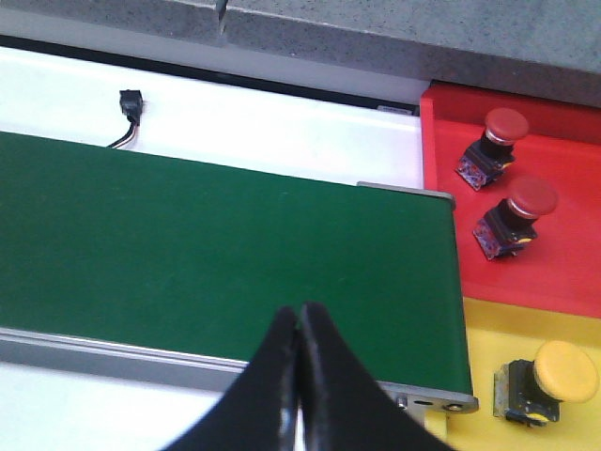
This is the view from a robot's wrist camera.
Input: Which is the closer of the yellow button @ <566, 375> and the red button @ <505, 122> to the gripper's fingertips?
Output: yellow button
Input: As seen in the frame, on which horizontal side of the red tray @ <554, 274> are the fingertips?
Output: left
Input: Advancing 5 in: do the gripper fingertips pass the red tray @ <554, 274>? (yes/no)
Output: No.
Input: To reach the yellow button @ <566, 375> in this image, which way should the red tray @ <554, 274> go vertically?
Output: down
